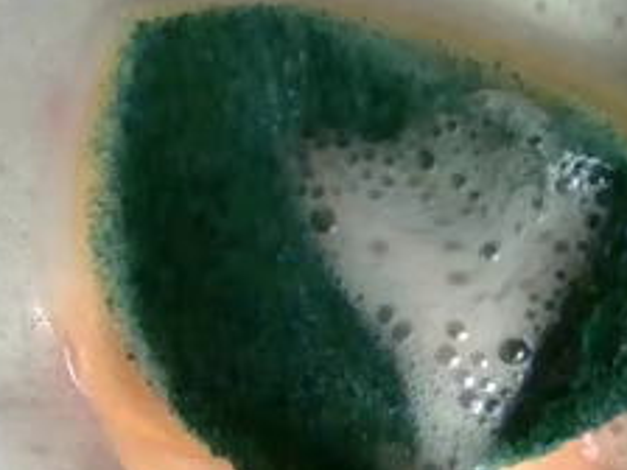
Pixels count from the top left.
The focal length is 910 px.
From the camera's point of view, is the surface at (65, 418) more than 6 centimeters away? yes
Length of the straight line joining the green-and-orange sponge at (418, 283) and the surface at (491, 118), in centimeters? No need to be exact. 2 centimeters
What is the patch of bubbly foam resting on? The foam is on the dark green scrubby surface of the sponge.
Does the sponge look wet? Yes, the sponge looks wet.
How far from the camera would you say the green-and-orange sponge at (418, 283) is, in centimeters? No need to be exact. 9 centimeters
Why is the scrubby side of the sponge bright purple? It isn't purple; it's dark green.
